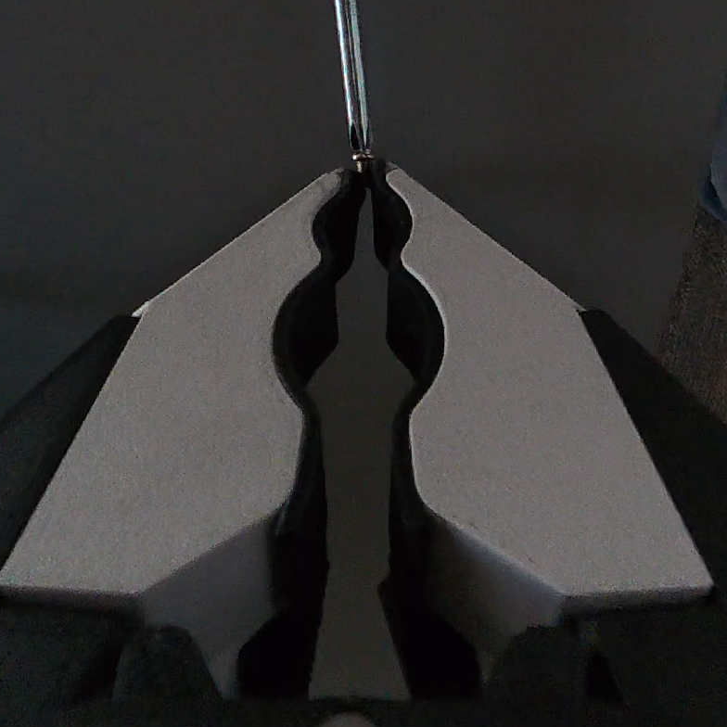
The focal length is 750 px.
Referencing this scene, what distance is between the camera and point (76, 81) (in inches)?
6.32

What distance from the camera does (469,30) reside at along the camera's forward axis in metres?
0.139

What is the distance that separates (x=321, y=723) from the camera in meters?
0.057

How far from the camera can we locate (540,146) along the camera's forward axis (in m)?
0.147

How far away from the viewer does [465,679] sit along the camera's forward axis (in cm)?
20.7

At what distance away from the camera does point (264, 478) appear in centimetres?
7.7

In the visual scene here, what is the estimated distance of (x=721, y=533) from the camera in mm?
72

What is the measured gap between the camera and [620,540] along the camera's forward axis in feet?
0.236
